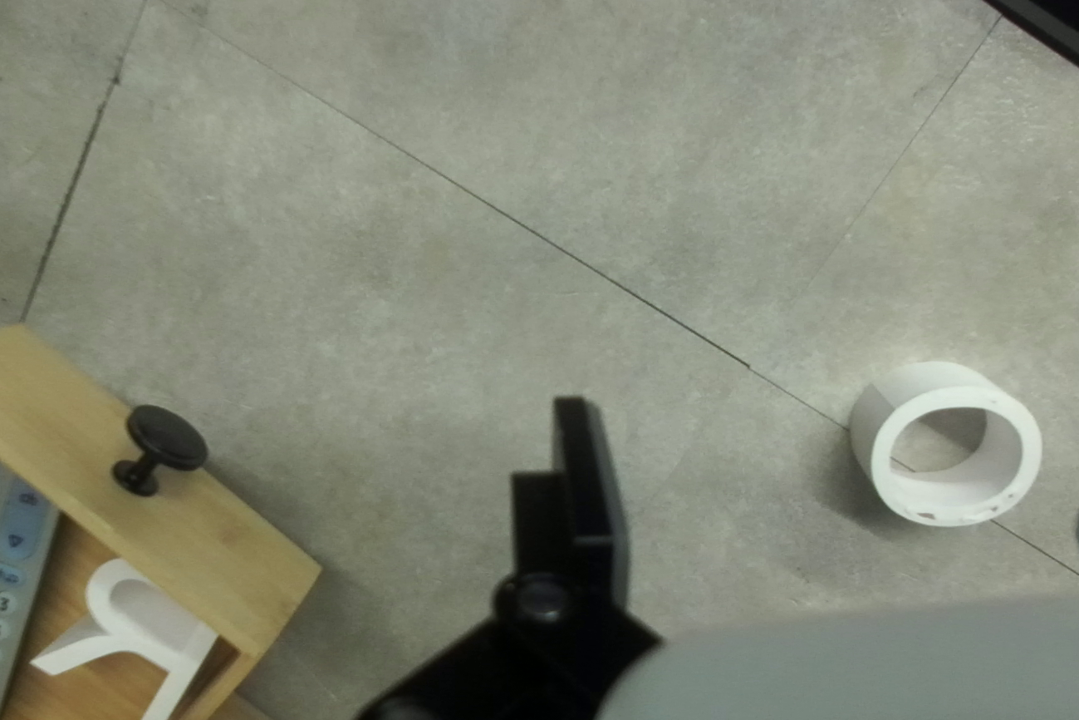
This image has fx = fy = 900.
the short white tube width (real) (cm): 6.5
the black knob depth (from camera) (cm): 32.6
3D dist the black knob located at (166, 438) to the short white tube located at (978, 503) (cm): 34.0
